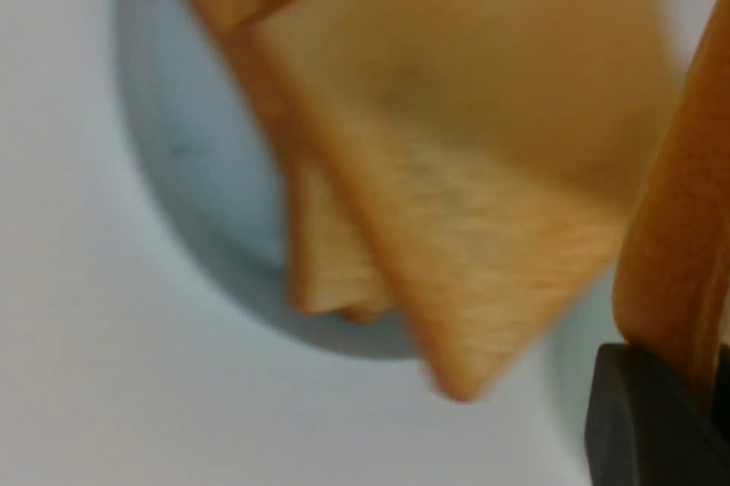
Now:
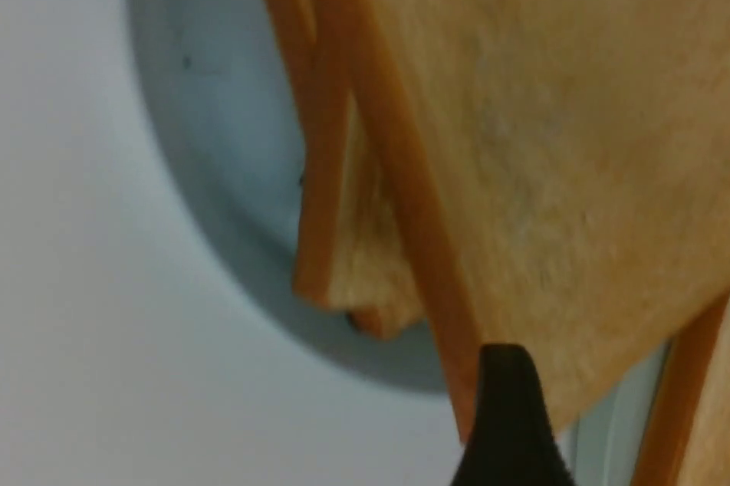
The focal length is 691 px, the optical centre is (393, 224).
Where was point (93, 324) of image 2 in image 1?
[146, 362]
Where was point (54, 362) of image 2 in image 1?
[123, 395]
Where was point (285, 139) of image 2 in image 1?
[266, 189]
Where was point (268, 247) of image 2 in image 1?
[269, 276]
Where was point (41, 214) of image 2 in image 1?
[90, 289]
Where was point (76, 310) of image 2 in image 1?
[131, 354]
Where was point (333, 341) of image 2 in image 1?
[338, 337]
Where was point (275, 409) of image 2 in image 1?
[300, 399]
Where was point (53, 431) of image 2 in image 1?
[132, 445]
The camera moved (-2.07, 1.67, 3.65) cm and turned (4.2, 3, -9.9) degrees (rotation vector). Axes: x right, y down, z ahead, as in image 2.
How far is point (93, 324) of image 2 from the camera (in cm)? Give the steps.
Match in image 1: (146, 362)
Lens distortion: small
Corrected for the turn = (146, 362) rotated by (-4.2, -3, 9.9) degrees = (75, 369)
Shift in y = 369 - 324 = 45 px
Pixels from centre = 369 - 224 = 145 px
Depth = (focal length · move down - pixels from centre · move ahead) / shift = (691 · 1.67 - 145 · 3.65) / 45 = (1153.97 - 529.25) / 45 = 624.72 / 45 = 13.9 cm
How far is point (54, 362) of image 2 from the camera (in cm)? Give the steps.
Match in image 1: (123, 395)
Lens distortion: small
Corrected for the turn = (123, 395) rotated by (-4.2, -3, 9.9) degrees = (44, 400)
Shift in y = 400 - 362 = 38 px
Pixels from centre = 400 - 224 = 176 px
Depth = (focal length · move down - pixels from centre · move ahead) / shift = (691 · 1.67 - 176 · 3.65) / 38 = (1153.97 - 642.4) / 38 = 511.57 / 38 = 13.5 cm
